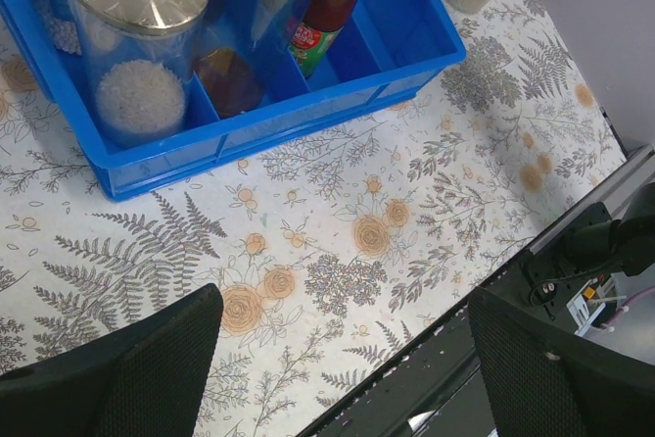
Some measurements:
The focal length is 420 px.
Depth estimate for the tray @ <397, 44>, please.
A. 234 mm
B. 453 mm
B
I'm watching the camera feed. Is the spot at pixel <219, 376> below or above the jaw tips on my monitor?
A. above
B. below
B
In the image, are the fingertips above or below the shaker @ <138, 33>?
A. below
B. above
A
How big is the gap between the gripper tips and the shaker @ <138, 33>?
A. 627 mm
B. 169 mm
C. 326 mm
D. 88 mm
B
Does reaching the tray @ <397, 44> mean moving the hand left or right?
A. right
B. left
A
